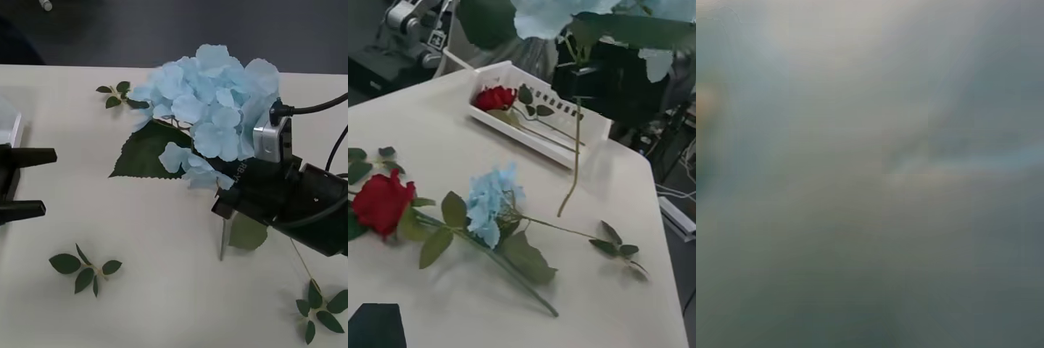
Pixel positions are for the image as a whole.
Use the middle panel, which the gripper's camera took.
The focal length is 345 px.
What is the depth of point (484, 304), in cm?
43.4
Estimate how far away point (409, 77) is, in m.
2.298
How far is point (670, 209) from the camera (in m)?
2.619
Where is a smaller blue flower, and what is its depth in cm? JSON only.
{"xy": [494, 198], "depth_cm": 50.7}
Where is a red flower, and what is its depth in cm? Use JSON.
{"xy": [384, 200], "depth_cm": 42.5}
